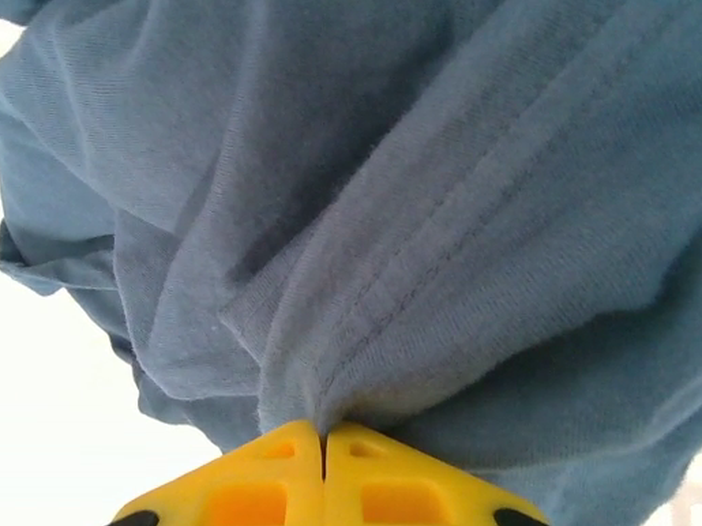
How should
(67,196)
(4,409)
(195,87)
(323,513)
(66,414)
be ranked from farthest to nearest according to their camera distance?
(4,409)
(66,414)
(67,196)
(195,87)
(323,513)

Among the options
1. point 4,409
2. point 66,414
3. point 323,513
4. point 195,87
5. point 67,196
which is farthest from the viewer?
point 4,409

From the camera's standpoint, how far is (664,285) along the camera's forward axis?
0.079 meters

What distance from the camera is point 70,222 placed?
168mm

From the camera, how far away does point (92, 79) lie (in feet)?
0.360

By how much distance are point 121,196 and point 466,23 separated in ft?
0.281

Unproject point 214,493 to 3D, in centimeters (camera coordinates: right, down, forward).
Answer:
(-1.8, 3.0, 6.9)

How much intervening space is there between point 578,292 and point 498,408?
21 millimetres

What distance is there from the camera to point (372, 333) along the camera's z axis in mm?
82

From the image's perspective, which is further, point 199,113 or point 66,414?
point 66,414

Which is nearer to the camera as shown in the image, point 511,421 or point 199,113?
point 511,421

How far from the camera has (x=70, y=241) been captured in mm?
174

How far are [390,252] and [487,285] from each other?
15 millimetres

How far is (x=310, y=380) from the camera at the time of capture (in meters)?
0.088

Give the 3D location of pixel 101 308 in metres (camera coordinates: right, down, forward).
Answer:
(-0.089, 0.016, 0.186)

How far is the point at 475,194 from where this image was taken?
3.06 inches

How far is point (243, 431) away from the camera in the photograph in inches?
5.81

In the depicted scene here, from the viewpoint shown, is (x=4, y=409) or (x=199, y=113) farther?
(x=4, y=409)

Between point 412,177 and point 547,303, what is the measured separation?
2.6 centimetres

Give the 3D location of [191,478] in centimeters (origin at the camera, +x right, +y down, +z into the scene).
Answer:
(-2.1, 2.9, 7.0)

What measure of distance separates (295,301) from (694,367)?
5.9cm

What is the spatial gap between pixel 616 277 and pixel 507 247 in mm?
15

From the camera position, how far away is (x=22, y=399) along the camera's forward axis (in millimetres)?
342
